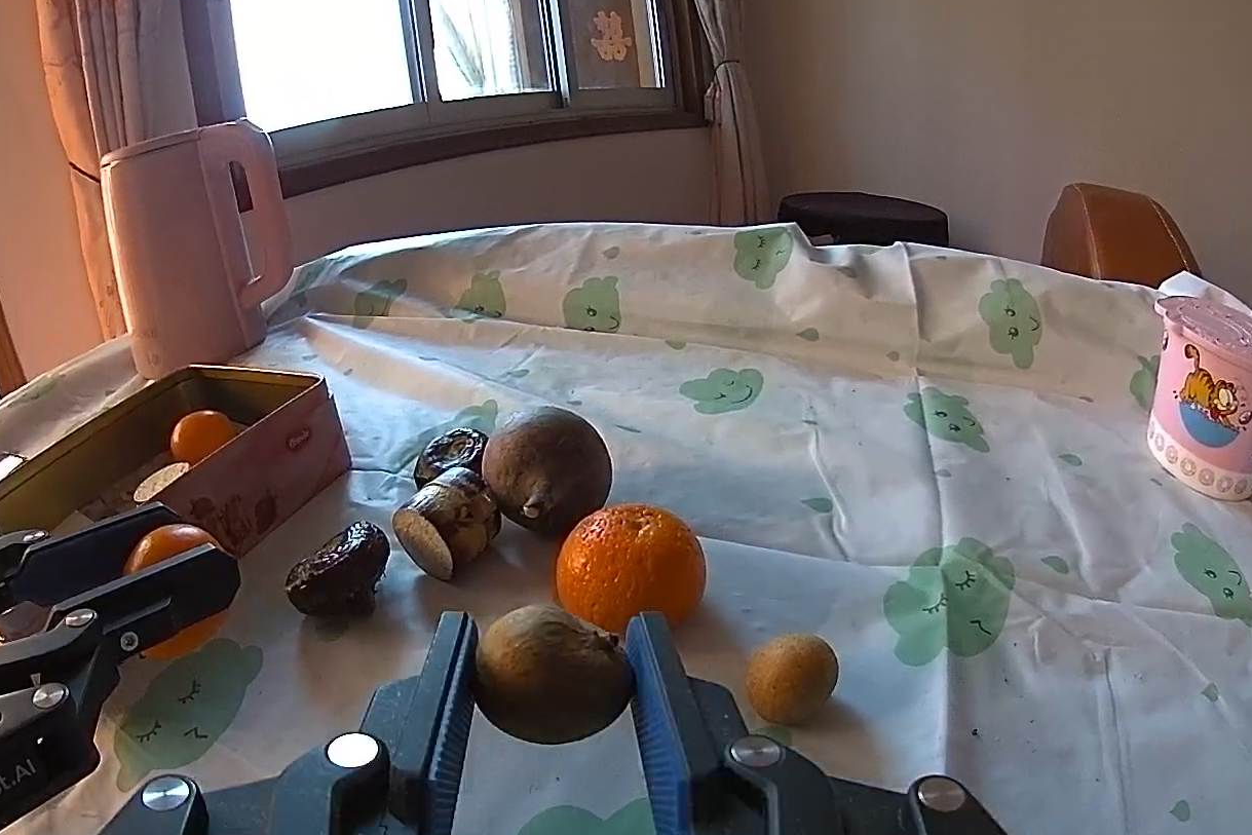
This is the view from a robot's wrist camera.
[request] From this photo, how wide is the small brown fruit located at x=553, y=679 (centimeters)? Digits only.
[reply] 2.8
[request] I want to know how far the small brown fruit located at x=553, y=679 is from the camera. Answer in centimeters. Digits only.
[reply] 10.1
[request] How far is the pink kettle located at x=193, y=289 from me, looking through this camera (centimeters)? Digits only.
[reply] 47.2
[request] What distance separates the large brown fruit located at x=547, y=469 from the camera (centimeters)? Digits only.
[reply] 22.1
